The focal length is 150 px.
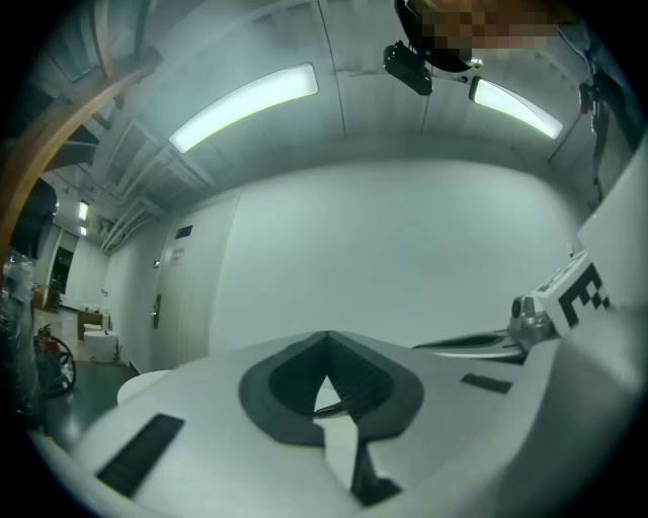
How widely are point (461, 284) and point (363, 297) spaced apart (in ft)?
1.635

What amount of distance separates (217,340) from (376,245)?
105.2 centimetres

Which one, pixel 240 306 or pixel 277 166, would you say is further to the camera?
pixel 277 166

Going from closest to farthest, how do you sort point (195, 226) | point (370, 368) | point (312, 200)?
point (370, 368)
point (312, 200)
point (195, 226)

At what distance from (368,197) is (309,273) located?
0.555m

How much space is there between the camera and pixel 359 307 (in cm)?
66.8

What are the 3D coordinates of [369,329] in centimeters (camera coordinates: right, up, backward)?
(19.2, -32.2, -62.9)

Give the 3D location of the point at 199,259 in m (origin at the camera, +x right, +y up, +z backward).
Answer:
(-0.932, -0.018, -0.946)

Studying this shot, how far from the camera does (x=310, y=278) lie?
0.756 meters

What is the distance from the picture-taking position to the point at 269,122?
0.955 metres

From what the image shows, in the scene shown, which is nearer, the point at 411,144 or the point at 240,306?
the point at 240,306

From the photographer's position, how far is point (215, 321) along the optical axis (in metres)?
0.766

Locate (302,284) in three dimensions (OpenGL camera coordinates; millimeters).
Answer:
(-118, -139, -752)

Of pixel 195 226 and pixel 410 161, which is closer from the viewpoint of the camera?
pixel 410 161

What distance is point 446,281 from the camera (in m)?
0.623

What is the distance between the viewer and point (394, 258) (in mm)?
710

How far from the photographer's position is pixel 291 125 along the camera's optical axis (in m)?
1.004

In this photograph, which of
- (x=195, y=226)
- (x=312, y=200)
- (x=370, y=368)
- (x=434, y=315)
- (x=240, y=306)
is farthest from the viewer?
(x=195, y=226)

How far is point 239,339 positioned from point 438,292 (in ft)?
3.429

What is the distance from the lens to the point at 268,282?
789 mm

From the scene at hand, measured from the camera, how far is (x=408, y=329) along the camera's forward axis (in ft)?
1.948

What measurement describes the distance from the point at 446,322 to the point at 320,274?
64.5cm

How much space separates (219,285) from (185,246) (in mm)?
617
